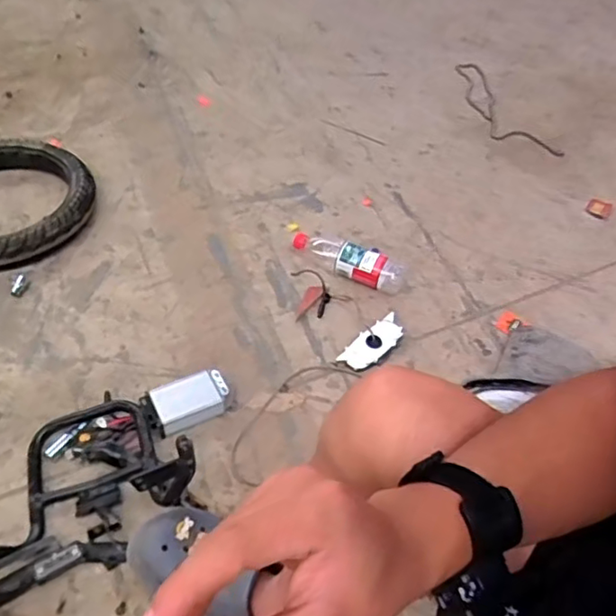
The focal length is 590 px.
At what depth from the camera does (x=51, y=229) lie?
1.105m

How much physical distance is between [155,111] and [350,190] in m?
0.559

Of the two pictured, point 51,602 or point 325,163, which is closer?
point 51,602

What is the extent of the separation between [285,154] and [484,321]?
0.625 meters

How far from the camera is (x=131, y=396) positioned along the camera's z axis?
93.3 centimetres

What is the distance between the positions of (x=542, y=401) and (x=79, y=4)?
77.21 inches

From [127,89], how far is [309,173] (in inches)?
22.14

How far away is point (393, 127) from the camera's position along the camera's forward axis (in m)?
1.534

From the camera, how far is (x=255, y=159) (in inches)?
54.51

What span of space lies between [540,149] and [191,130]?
900 millimetres

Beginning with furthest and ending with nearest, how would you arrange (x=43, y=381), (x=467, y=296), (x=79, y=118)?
1. (x=79, y=118)
2. (x=467, y=296)
3. (x=43, y=381)

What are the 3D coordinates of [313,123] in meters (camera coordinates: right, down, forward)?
(0.015, -0.468, 1.511)

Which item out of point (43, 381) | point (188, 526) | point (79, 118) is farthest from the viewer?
point (79, 118)

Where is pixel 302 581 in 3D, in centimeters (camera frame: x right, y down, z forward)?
(-0.2, 11.4, 24.9)

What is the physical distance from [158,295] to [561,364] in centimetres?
71.8

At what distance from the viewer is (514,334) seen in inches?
41.29

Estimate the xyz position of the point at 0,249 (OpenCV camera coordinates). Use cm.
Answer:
(-54.7, -10.5, 105.8)

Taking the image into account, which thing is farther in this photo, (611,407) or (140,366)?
(140,366)

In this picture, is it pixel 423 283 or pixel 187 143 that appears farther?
pixel 187 143

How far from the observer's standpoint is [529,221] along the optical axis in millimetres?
1327

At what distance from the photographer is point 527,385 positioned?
933 millimetres

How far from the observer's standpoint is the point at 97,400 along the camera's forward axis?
927 millimetres

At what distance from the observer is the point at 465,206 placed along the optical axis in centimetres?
132.8
